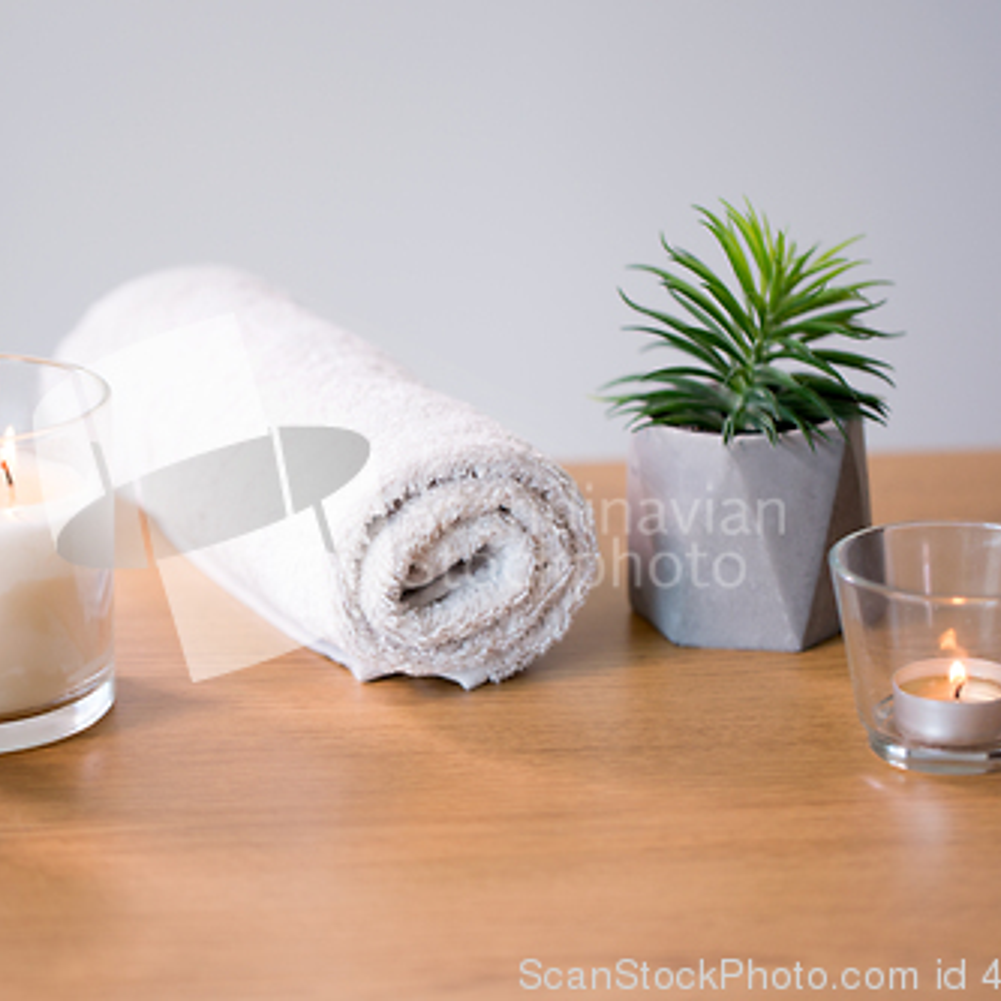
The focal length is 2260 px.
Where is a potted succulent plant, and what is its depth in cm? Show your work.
Position in the image: (746, 437)
Opposite edges: (728, 644), (768, 220)
Size in pixels = √((768 − 728)² + (644 − 220)²) = 426 px
Actual size ≈ 14.3 cm
Distance from the camera = focal length × actual size ÷ size in pixels = 2260 × 14.3 ÷ 426 = 75.9 cm
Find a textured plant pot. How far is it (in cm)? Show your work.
Position in the image: (740, 533)
Opposite edges: (629, 575), (867, 488)
Size in pixels = √((867 − 629)² + (575 − 488)²) = 253 px
Actual size ≈ 8.5 cm
Distance from the camera = focal length × actual size ÷ size in pixels = 2260 × 8.5 ÷ 253 = 75.9 cm
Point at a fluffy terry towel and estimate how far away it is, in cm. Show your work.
Position in the image: (395, 527)
Opposite edges: (106, 299), (557, 635)
Size in pixels = √((557 − 106)² + (635 − 299)²) = 562 px
Actual size ≈ 18.2 cm
Distance from the camera = focal length × actual size ÷ size in pixels = 2260 × 18.2 ÷ 562 = 73.2 cm
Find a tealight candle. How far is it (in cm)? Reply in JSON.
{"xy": [957, 701], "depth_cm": 67.1}
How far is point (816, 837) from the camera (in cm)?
64.0
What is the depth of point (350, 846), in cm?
64.0
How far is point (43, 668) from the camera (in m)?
0.688
